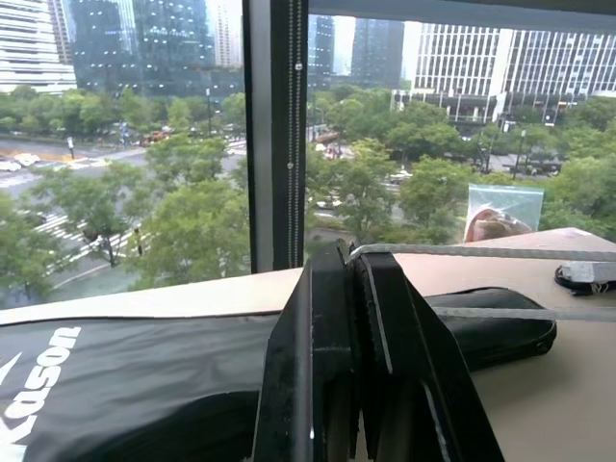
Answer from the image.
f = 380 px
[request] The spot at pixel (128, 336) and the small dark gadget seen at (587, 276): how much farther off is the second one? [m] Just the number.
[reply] 0.140
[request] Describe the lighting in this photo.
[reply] Daylight from outside, with a bright sky
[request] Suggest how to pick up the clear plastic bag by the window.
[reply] Pinch its top edge gently
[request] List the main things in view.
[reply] A black gripper, a black case with white lettering, a long dark pouch, a clear plastic bag, a small dark object, and windows overlooking trees, roads and buildings.
